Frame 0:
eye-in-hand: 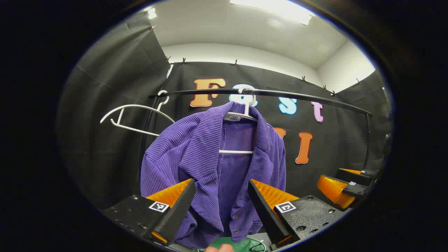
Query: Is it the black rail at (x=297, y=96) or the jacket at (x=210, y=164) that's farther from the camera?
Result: The black rail is further.
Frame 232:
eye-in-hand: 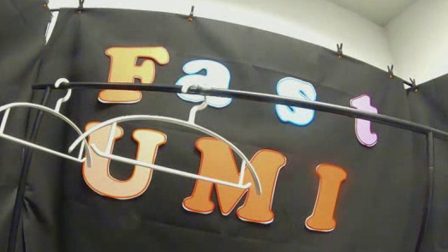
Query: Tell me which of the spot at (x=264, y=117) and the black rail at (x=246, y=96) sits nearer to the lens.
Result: It's the black rail at (x=246, y=96).
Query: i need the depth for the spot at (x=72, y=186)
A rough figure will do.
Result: It's roughly 91 centimetres from the lens.
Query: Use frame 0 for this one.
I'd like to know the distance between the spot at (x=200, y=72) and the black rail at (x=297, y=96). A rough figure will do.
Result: About 93 centimetres apart.
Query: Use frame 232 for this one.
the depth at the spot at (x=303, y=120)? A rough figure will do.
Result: Looks like 110 centimetres.
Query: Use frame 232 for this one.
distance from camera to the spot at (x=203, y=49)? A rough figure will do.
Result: Somewhere near 117 centimetres.
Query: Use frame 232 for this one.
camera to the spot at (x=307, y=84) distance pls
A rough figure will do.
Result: 118 centimetres.
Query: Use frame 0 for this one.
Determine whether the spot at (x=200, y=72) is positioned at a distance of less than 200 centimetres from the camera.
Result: yep
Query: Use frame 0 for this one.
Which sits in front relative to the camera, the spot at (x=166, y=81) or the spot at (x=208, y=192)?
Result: The spot at (x=208, y=192) is nearer.
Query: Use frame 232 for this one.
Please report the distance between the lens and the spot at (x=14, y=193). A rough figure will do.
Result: It's roughly 77 centimetres from the lens.
